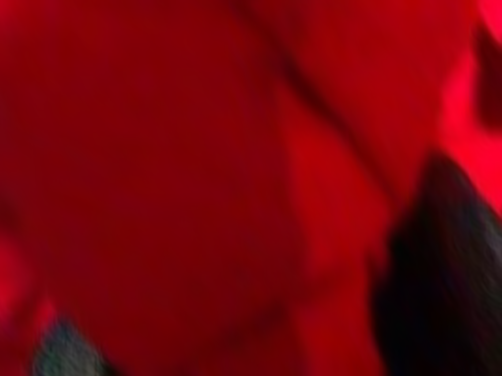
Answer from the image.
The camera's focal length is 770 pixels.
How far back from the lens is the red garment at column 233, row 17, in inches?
2.2 in

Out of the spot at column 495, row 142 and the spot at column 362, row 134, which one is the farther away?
the spot at column 495, row 142

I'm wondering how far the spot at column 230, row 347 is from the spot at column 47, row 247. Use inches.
0.6 in

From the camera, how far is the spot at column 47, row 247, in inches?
2.3 in

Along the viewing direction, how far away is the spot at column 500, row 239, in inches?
2.8 in

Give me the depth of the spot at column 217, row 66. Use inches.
2.2 in

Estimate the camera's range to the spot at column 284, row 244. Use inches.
2.3 in

